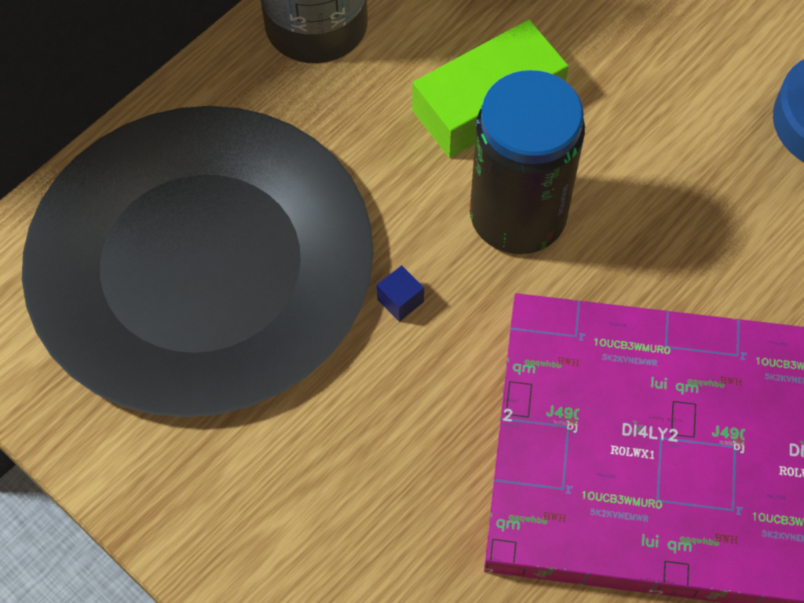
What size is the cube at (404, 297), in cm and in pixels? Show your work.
Real span ≈ 3.3 cm
Edges: (385, 278), (415, 308)
Span in the image = √((415 − 385)² + (308 − 278)²) = 42 px
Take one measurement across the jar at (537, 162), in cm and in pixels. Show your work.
Real span ≈ 7.5 cm
Edges: (473, 158), (578, 166)
Span in the image = √((578 − 473)² + (166 − 158)²) = 105 px
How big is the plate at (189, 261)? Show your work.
Real span ≈ 26.7 cm
Edges: (23, 261), (372, 261)
Span in the image = 372 − 23 = 349 px
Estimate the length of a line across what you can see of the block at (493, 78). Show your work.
Real span ≈ 12.0 cm
Edges: (425, 126), (547, 41)
Span in the image = √((547 − 425)² + (126 − 41)²) = 149 px
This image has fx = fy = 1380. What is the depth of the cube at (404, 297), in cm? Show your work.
Depth = focal length × real span ÷ span in the image = 1380 × 3.3 ÷ 42 = 108.4 cm
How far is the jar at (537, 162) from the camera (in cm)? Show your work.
Depth = focal length × real span ÷ span in the image = 1380 × 7.5 ÷ 105 = 98.6 cm
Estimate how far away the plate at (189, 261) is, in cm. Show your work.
Depth = focal length × real span ÷ span in the image = 1380 × 26.7 ÷ 349 = 105.6 cm
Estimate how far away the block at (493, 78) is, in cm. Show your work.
Depth = focal length × real span ÷ span in the image = 1380 × 12.0 ÷ 149 = 111.1 cm
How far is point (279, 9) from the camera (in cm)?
109.8
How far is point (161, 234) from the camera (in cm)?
107.7
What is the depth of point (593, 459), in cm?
96.7
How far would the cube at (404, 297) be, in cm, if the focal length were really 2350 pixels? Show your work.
Depth = focal length × real span ÷ span in the image = 2350 × 3.3 ÷ 42 = 184.6 cm
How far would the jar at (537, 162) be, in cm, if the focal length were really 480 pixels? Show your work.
Depth = focal length × real span ÷ span in the image = 480 × 7.5 ÷ 105 = 34.3 cm
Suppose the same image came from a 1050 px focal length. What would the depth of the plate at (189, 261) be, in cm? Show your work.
Depth = focal length × real span ÷ span in the image = 1050 × 26.7 ÷ 349 = 80.3 cm
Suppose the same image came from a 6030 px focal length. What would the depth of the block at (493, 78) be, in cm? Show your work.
Depth = focal length × real span ÷ span in the image = 6030 × 12.0 ÷ 149 = 485.6 cm
